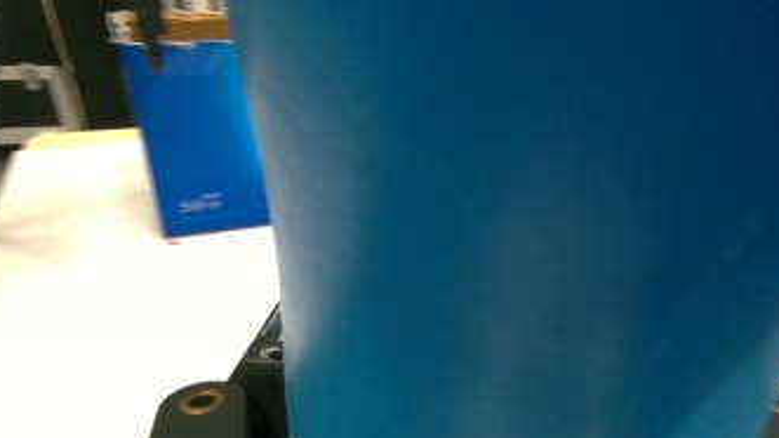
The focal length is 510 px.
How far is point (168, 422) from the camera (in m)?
0.073
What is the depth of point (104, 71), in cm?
160.0
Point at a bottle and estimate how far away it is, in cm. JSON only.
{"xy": [542, 257], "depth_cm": 4.3}
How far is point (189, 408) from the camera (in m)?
0.078
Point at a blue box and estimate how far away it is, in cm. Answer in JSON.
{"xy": [198, 130], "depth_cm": 41.1}
